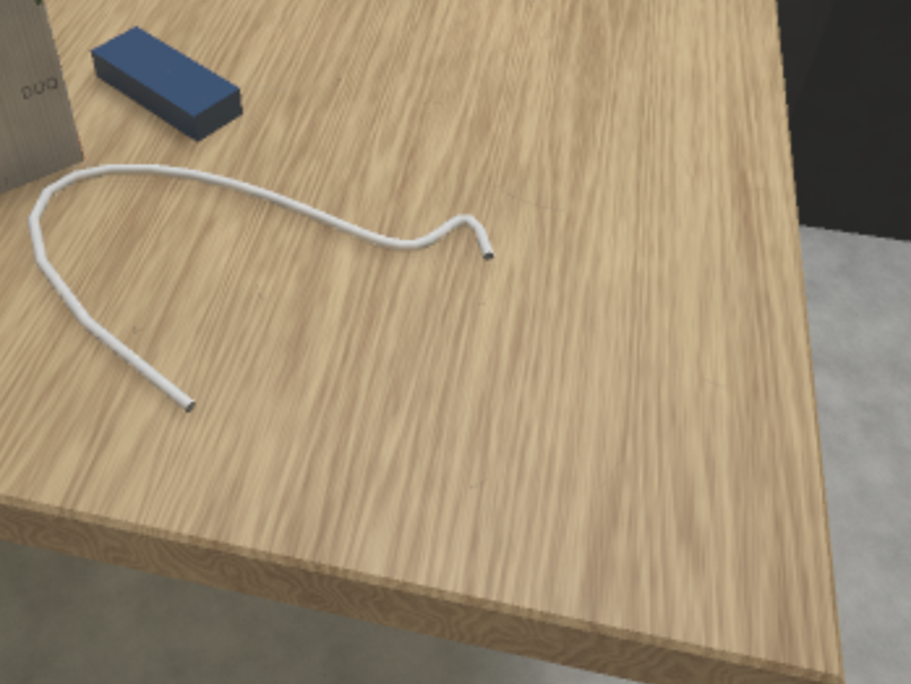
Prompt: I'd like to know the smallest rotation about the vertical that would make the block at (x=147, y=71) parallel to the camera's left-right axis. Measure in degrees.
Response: 39

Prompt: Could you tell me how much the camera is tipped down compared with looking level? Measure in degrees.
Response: 51

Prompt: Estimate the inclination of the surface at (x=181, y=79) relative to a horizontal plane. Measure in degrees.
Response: 0

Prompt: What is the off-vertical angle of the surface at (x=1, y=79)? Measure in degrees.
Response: 0

